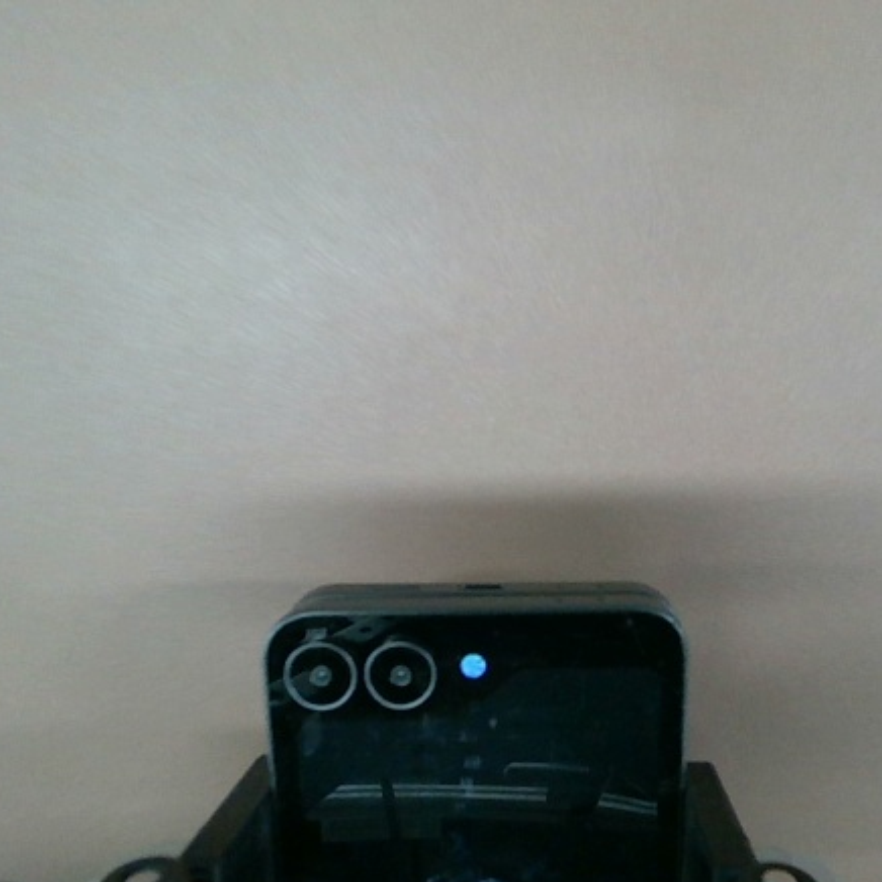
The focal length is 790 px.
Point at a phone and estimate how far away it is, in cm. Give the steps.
Pixel: (476, 737)
Endpoints: (274, 776), (680, 776)
Apparent size = 680 - 274 = 406 px
True size ≈ 7.0 cm
Distance = focal length * true size / apparent size = 790 * 7.0 / 406 = 13.6 cm
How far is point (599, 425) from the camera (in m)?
0.202
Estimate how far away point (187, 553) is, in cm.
19.6
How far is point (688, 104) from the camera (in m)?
0.194
